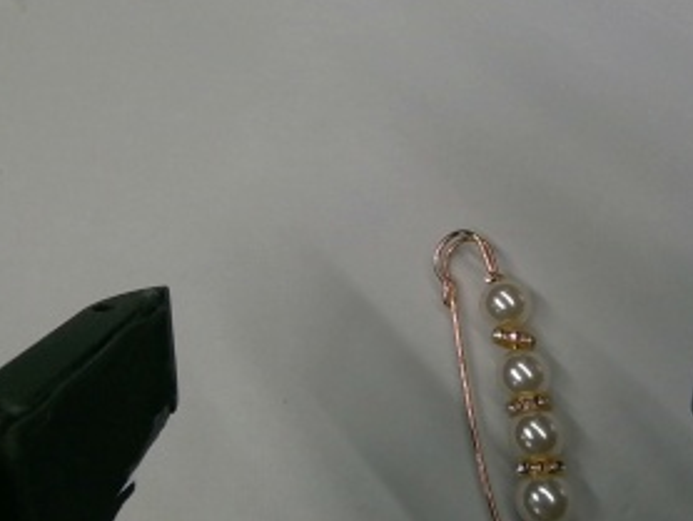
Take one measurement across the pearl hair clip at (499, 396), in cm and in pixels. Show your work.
Actual size ~ 1.8 cm
Edge pixels: (465, 404), (545, 387)
Apparent size = sqrt((545 - 465)**2 + (404 - 387)**2) = 82 px
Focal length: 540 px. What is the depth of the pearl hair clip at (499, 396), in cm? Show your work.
Depth = focal length * actual size / apparent size = 540 * 1.8 / 82 = 11.9 cm
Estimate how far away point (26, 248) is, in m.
0.169
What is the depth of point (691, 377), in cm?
11.2
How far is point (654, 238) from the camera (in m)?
0.123
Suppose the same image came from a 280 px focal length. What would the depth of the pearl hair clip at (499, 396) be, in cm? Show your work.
Depth = focal length * actual size / apparent size = 280 * 1.8 / 82 = 6.1 cm
